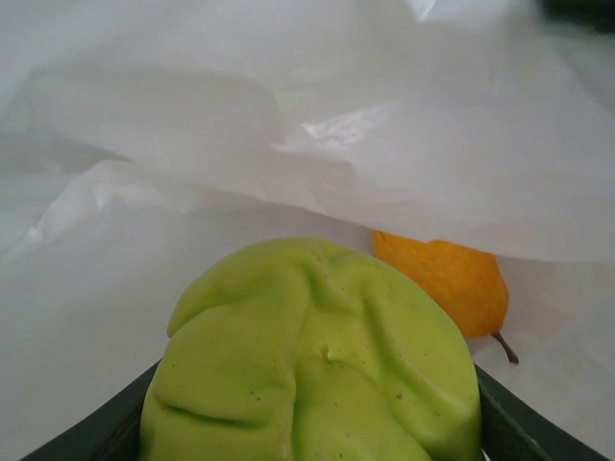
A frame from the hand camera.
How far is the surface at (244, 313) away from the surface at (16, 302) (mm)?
About 199 millimeters apart.
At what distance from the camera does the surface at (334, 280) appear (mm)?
It's 78 millimeters away.
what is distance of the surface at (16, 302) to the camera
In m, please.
Roughly 0.204 meters.
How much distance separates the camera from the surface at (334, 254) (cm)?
That's 8.5 centimeters.
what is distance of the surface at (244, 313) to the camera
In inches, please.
Roughly 2.8 inches.
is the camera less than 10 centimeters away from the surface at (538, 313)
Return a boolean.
false
